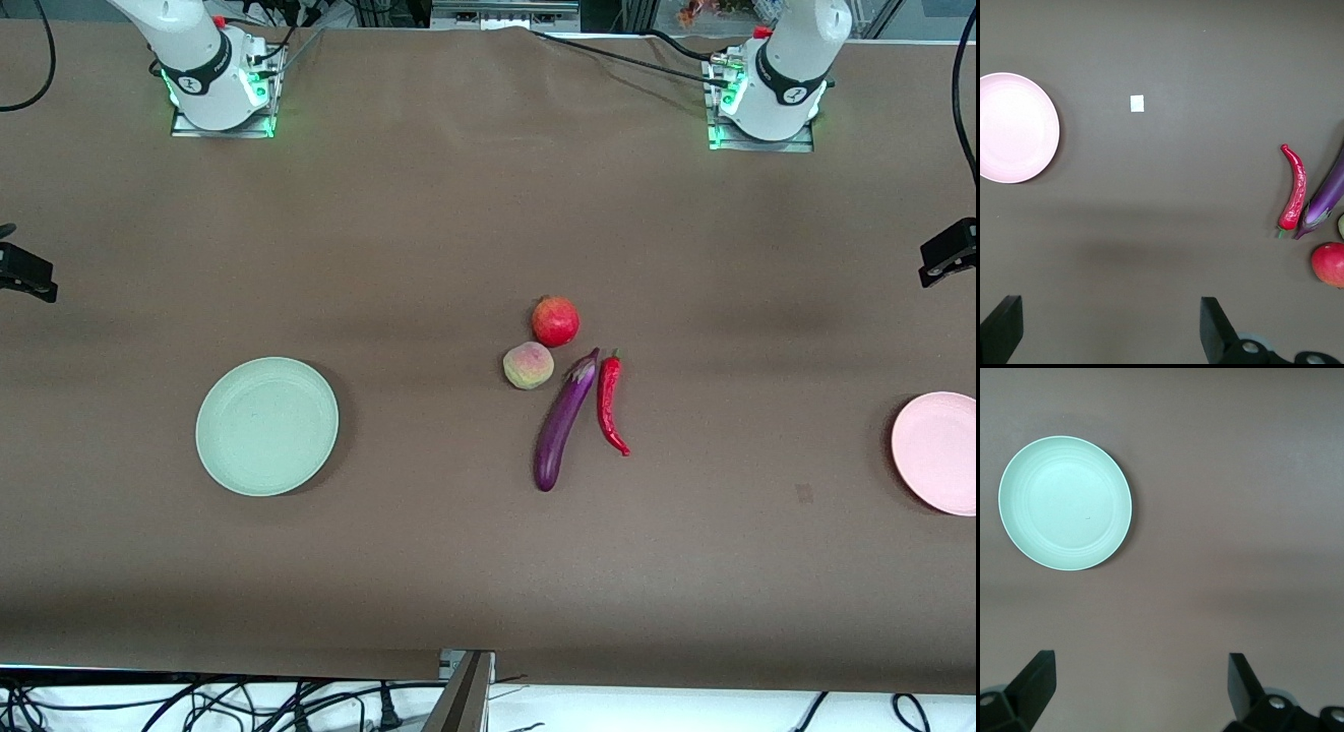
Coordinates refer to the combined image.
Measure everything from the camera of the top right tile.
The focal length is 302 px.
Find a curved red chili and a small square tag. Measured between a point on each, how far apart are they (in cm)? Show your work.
Curved red chili: at (1298, 190), depth ≈ 54.6 cm
Small square tag: at (1137, 103), depth ≈ 55.7 cm
Offset across the image ≈ 33.6 cm
Depth offset = 55.7 - 54.6 = 1.1 cm
Total distance = √(offset across the image² + depth offset²) = √(33.6² + 1.1²) = 33.6 cm
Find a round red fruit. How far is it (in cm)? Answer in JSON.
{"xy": [1338, 265], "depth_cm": 52.8}
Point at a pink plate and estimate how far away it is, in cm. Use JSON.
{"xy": [1006, 128], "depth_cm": 56.7}
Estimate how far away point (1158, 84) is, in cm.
55.1
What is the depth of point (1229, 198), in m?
0.577
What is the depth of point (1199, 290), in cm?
60.4
